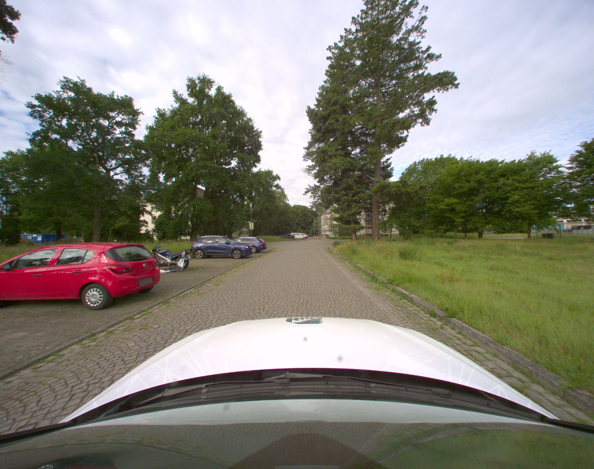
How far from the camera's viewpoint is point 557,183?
22.0m

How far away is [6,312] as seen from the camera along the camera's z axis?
190 inches

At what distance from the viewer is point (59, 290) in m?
5.02

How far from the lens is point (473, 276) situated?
6.99 metres

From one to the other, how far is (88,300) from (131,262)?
108cm

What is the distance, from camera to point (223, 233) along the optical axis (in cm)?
5904

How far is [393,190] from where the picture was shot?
1972 centimetres

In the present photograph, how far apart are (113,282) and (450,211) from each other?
37.8 m

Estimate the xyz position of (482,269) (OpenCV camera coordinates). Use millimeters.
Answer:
(6495, 1282, 7959)

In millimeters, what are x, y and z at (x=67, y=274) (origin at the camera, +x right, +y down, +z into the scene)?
(-5246, 904, 4988)

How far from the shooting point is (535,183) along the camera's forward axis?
23.7 meters

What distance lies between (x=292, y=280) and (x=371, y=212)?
27.1 metres

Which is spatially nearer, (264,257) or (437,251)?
(437,251)

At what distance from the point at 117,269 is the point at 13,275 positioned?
226 cm

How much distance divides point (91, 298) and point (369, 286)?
23.0 feet

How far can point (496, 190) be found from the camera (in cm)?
2909

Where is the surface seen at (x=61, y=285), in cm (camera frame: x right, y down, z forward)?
(-537, 116, 499)

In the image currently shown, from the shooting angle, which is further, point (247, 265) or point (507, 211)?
point (507, 211)

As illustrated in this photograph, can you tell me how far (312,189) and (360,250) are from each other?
1824 cm

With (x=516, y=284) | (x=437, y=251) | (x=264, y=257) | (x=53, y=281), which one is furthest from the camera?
(x=264, y=257)

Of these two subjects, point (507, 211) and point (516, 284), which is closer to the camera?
point (516, 284)

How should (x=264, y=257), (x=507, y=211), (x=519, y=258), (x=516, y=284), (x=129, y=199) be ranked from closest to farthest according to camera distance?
(x=516, y=284) < (x=519, y=258) < (x=264, y=257) < (x=129, y=199) < (x=507, y=211)

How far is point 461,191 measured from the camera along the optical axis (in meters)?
29.0
